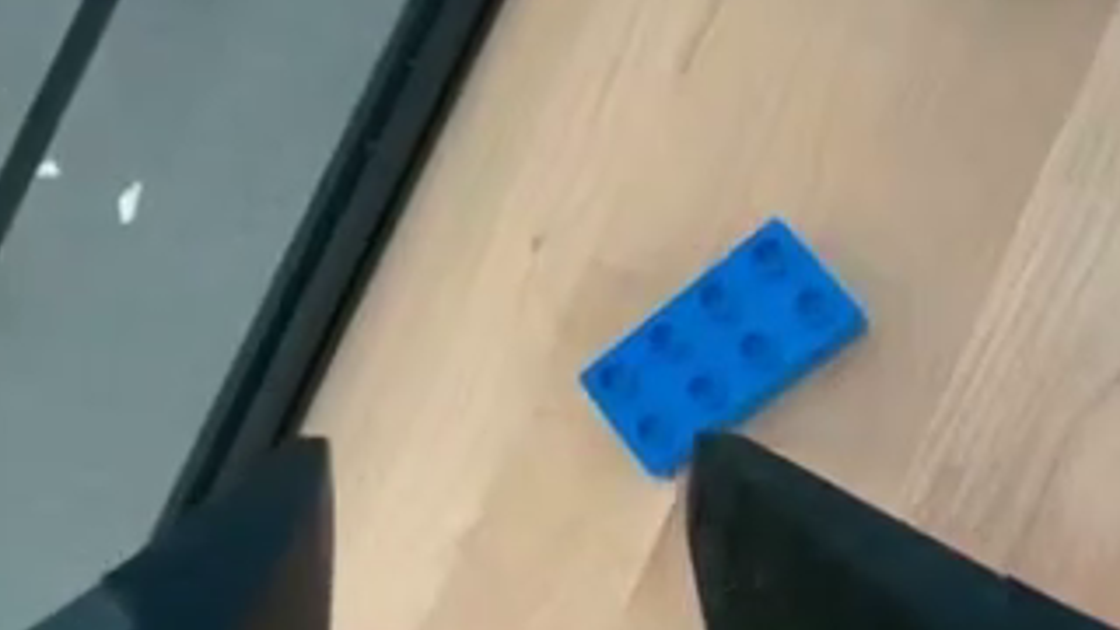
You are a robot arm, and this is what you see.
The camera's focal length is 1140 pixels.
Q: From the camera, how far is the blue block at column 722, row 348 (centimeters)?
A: 27.2 centimeters
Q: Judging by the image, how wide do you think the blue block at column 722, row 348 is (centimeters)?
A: 3.3 centimeters
